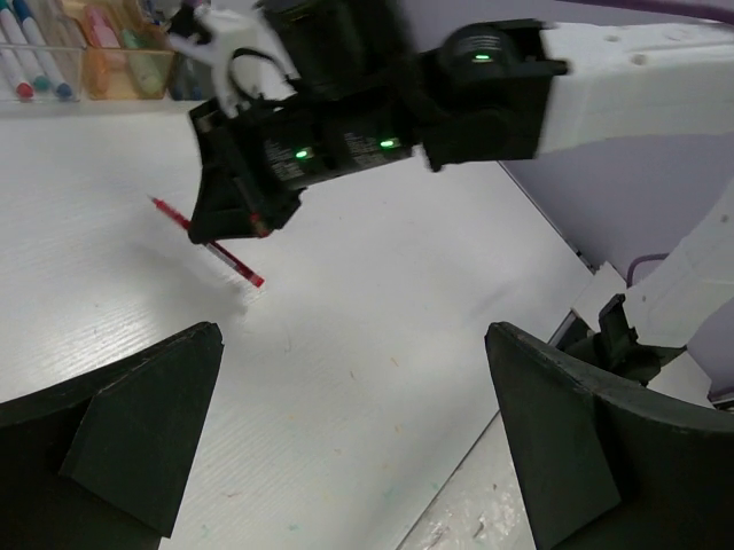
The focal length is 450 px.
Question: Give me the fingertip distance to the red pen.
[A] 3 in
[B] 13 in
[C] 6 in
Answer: B

